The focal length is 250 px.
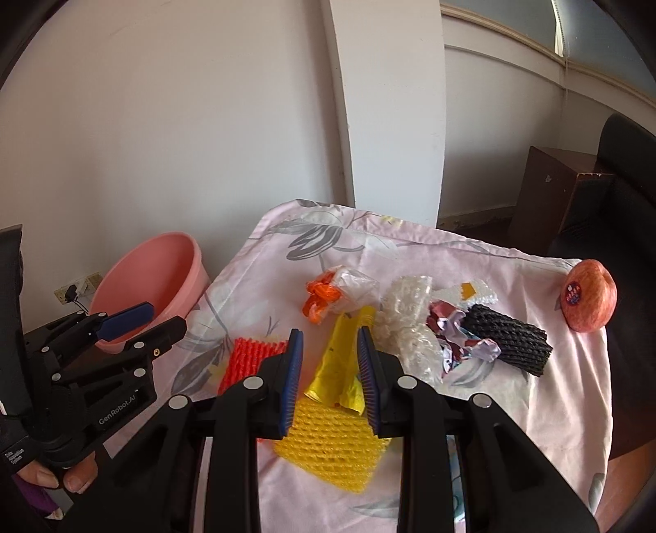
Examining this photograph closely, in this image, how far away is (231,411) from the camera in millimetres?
63

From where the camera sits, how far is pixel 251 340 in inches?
8.66

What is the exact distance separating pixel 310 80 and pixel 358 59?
5.94 inches

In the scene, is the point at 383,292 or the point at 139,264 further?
the point at 139,264

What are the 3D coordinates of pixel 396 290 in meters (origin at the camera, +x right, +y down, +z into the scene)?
(0.050, 0.015, 0.182)

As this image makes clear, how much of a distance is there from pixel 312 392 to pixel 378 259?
0.178 meters

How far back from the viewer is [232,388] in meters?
0.073

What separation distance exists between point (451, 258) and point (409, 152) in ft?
1.344

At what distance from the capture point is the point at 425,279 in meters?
0.177

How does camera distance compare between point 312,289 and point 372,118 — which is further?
point 372,118

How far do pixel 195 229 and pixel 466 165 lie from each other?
3.485 feet

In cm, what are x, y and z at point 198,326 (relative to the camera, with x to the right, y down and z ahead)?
(-14.6, 6.3, 25.2)

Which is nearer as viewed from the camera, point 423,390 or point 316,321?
point 423,390

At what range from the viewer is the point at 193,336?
0.796 feet

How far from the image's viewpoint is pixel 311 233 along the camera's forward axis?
1.143ft

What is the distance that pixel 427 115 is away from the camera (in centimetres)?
51.0

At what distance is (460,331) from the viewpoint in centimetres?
16.5
